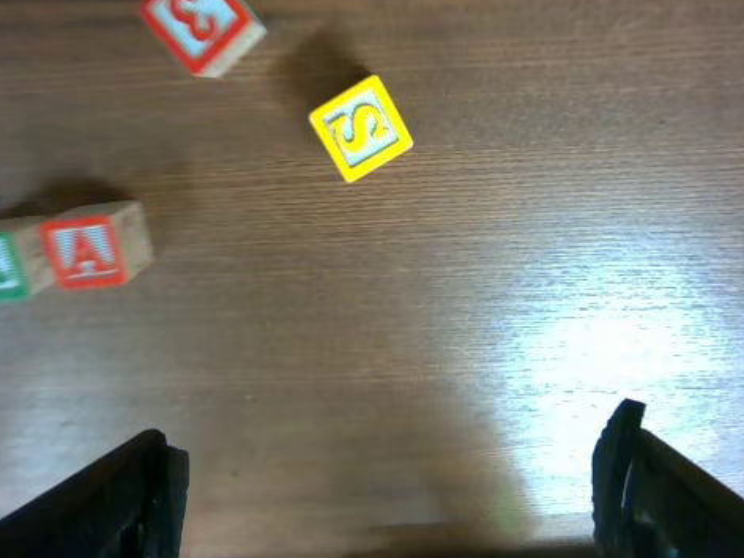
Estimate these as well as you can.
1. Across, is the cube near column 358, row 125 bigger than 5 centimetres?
nope
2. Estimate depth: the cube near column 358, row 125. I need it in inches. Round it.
8 inches
